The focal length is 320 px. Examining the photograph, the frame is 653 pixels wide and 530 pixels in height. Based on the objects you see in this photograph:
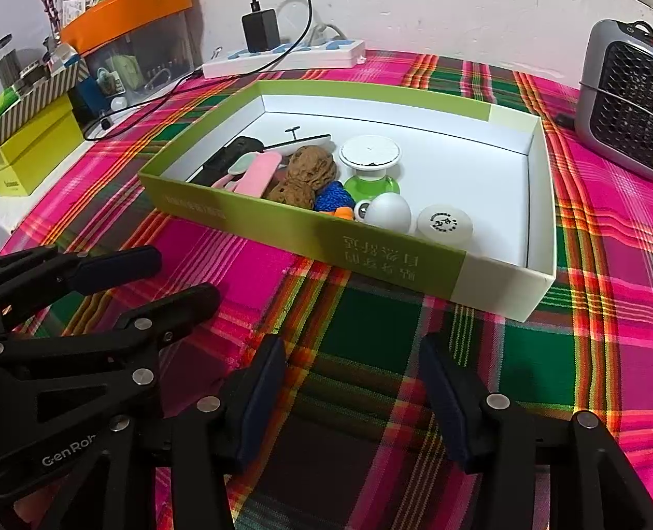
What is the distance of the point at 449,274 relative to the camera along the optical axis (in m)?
0.121

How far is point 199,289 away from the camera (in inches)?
5.34

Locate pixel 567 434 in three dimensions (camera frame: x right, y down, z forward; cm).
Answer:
(6.3, 4.6, 5.7)

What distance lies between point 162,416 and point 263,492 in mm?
47

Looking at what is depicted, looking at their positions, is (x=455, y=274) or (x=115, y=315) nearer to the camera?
(x=455, y=274)

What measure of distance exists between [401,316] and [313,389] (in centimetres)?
4.9

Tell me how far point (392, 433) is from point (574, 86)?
523 mm

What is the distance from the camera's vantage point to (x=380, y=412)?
0.361 ft

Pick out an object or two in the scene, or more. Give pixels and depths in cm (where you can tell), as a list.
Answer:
- orange-lidded bin (139, 38): 37.2 cm
- grey heater (637, 100)
- green-and-white stand (370, 162): 15.3 cm
- white power strip (288, 62): 37.6 cm
- shallow green box (300, 230): 14.4 cm

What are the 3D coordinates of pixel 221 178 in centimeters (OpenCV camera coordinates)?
(-6.5, -5.3, 18.4)

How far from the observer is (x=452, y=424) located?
0.074 meters

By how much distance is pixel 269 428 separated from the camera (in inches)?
4.37

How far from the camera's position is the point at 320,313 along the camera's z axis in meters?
0.141

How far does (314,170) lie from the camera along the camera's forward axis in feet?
0.564

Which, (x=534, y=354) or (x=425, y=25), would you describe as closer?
(x=534, y=354)

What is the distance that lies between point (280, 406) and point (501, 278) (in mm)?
100

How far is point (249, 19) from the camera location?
1.163ft

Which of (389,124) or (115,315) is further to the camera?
(389,124)
